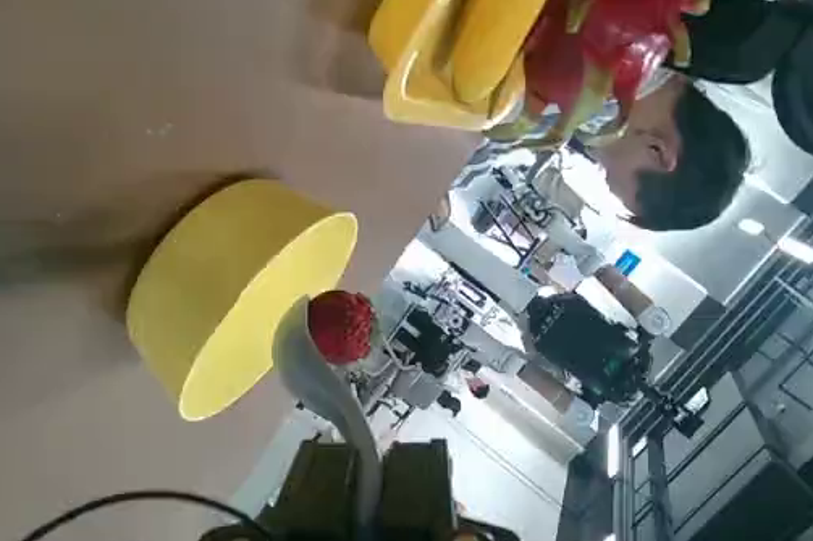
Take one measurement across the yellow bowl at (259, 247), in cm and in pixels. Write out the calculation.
True size ≈ 9.5 cm
Opposite edges: (158, 377), (300, 195)
Size in the image = √((300 - 158)² + (377 - 195)²) = 231 px
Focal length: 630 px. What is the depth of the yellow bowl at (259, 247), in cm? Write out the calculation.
Distance = focal length × true size / size in the image = 630 × 9.5 / 231 = 25.9 cm
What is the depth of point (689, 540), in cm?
556.4
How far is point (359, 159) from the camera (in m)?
0.390
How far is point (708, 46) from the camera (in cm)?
68.9
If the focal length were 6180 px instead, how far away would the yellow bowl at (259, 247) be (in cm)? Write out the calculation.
Distance = focal length × true size / size in the image = 6180 × 9.5 / 231 = 254.2 cm
